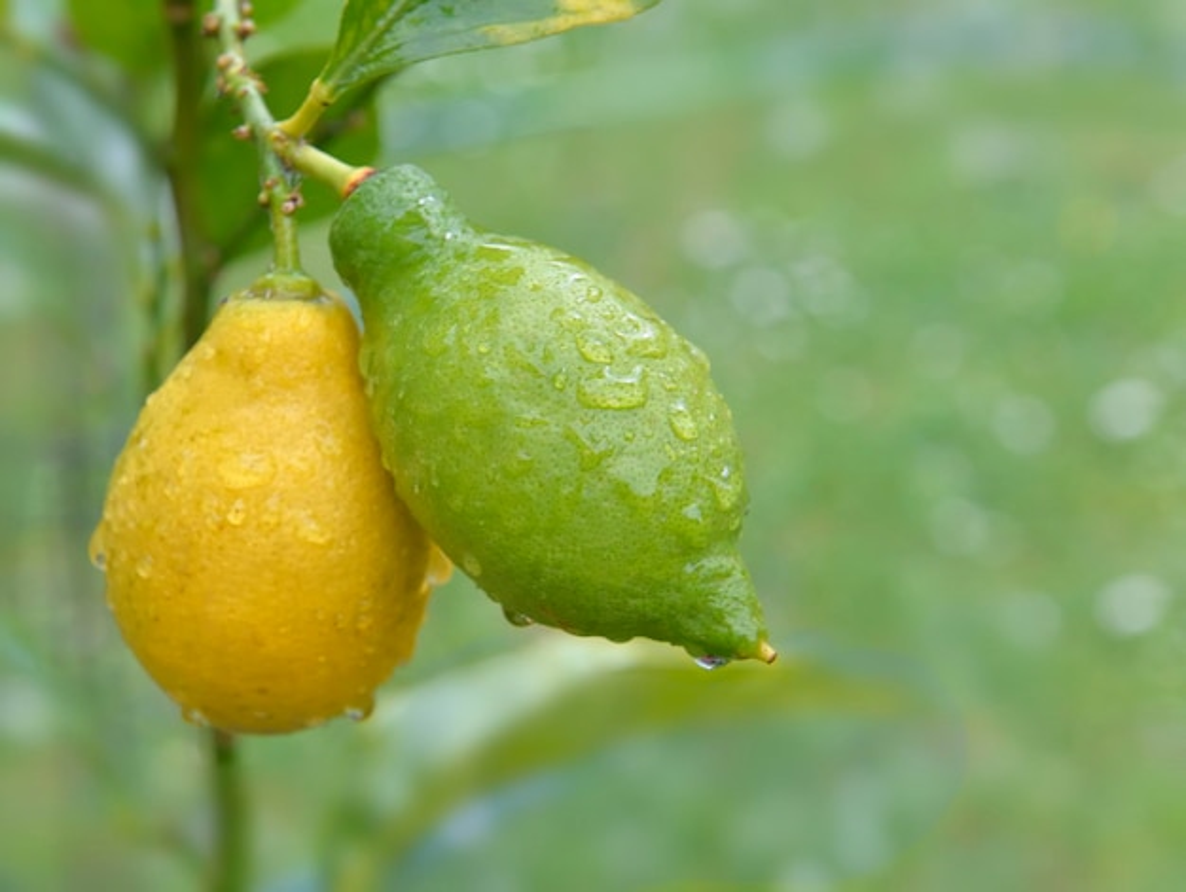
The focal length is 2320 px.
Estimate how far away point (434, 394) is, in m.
0.32
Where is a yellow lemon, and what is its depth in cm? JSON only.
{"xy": [266, 523], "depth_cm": 33.1}
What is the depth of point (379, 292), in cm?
33.6
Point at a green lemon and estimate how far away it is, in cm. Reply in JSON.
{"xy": [546, 427], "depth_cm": 30.9}
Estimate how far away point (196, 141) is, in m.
0.41
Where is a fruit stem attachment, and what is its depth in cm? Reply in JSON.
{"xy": [319, 163], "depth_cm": 33.3}
